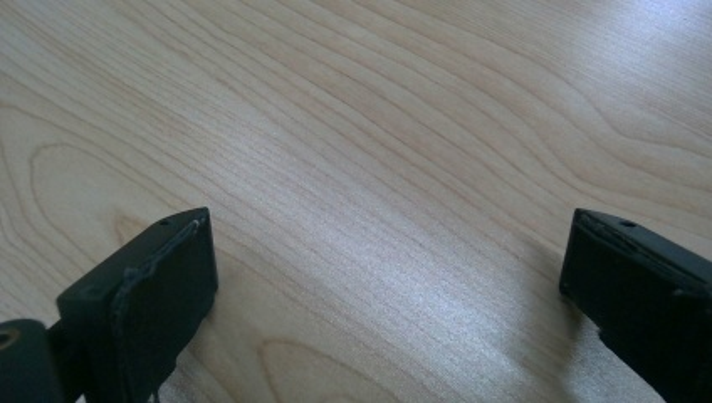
Give the depth of pixel (22, 239) relative to the camera. -> 4.1 inches.
If you measured straight from pixel (390, 240) to pixel (501, 219) with a ruler, what would you get? -> 1.3 inches.
Can you tell me whether pixel (303, 20) or pixel (442, 237) is closer to the camera? -> Pixel (442, 237).
Guess how far pixel (390, 240) is from the lens. -> 4.1 inches.
What's the distance from my viewpoint to pixel (501, 219)? -> 4.2 inches.
What's the straight distance from pixel (303, 20) over to pixel (99, 192)? -> 3.8 inches.
